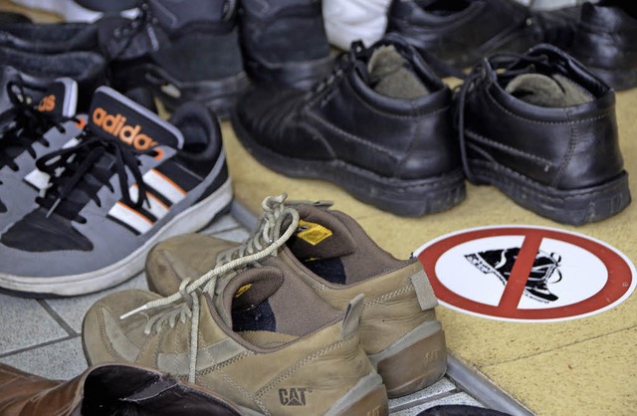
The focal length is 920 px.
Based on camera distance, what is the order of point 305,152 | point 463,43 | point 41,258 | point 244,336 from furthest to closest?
point 463,43 → point 305,152 → point 41,258 → point 244,336

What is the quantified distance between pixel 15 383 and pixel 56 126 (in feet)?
2.99

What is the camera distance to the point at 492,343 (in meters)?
1.78

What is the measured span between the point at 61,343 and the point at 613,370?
3.51ft

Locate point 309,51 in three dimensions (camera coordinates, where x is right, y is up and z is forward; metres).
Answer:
(-0.03, 0.51, 3.01)

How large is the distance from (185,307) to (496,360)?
610mm

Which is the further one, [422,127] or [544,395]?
[422,127]

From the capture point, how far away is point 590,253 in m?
2.10

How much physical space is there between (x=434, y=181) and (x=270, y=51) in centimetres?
101

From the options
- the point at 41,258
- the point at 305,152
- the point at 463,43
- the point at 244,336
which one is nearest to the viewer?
the point at 244,336

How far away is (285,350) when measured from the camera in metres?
1.39

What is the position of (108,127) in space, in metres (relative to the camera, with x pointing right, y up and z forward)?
(-0.49, 0.19, 2.16)

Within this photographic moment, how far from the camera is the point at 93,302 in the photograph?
201 cm

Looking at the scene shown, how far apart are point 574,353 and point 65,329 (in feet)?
3.35

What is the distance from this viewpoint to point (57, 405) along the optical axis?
1.32m

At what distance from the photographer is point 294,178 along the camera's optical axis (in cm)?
257

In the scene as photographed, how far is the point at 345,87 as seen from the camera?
2299 millimetres

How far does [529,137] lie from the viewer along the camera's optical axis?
7.13 ft

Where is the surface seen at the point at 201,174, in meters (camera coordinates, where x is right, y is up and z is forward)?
(-0.28, 0.08, 2.22)

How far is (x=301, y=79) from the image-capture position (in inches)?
118

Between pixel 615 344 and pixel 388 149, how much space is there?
736mm

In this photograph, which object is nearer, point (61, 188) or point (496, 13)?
point (61, 188)
